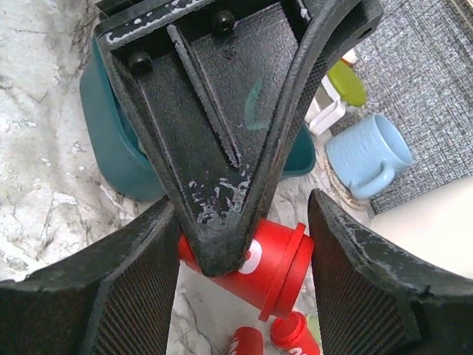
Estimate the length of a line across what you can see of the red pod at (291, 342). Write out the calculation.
True size ≈ 2.9 cm
Edge pixels: (281, 347), (311, 334)
Size in the image = √((311 − 281)² + (347 − 334)²) = 33 px
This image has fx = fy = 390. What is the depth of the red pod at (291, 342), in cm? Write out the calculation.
Distance = focal length × true size / size in the image = 390 × 2.9 / 33 = 34.3 cm
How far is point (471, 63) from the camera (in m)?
0.570
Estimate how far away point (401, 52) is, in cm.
64.0
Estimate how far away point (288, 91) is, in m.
0.117
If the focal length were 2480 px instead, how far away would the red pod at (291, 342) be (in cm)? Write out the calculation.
Distance = focal length × true size / size in the image = 2480 × 2.9 / 33 = 217.9 cm
